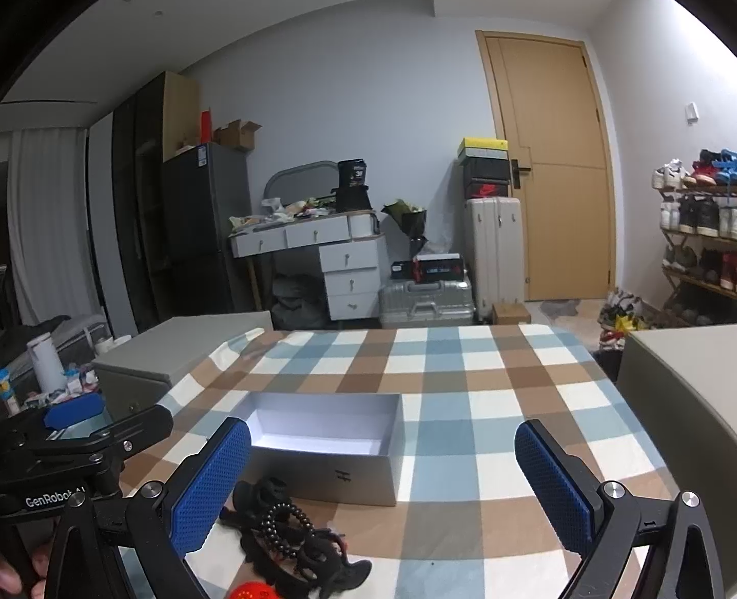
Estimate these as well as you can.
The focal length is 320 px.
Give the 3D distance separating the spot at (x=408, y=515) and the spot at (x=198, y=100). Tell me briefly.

approx 318 centimeters

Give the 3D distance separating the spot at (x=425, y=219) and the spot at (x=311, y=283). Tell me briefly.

approx 87 centimeters

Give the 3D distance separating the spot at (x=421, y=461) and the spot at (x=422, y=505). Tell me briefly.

approx 6 centimeters

